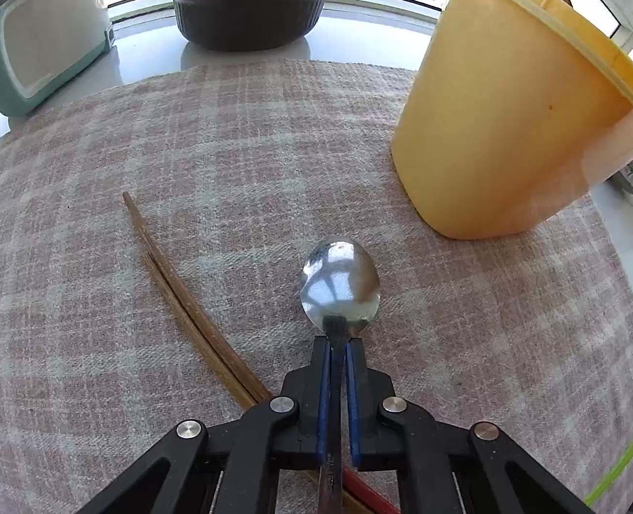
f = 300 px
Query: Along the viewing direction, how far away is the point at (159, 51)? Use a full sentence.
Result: Relative to the camera, the point at (159, 51) sits at a depth of 22.1 cm.
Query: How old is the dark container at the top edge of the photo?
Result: The age of the dark container cannot be determined from the photo.
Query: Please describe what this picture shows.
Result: A black gripper holds a metal spoon above a checked cloth, with a pair of brown sticks and several containers nearby.
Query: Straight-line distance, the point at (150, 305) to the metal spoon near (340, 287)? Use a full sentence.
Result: The segment joining the point at (150, 305) and the metal spoon near (340, 287) has a length of 8.9 cm.
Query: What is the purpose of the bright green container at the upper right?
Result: That container is yellow, not green.
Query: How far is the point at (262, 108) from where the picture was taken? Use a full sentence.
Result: In this image, the depth of the point at (262, 108) is roughly 19.0 cm.
